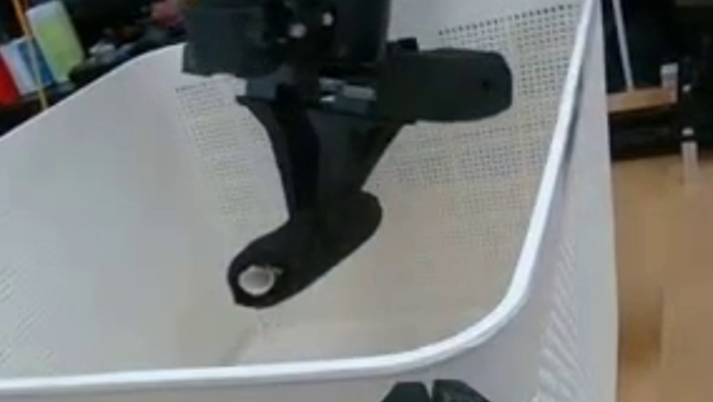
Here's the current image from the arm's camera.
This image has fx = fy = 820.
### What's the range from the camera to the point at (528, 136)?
0.47 m

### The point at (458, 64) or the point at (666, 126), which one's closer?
the point at (458, 64)

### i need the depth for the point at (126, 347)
0.46 m

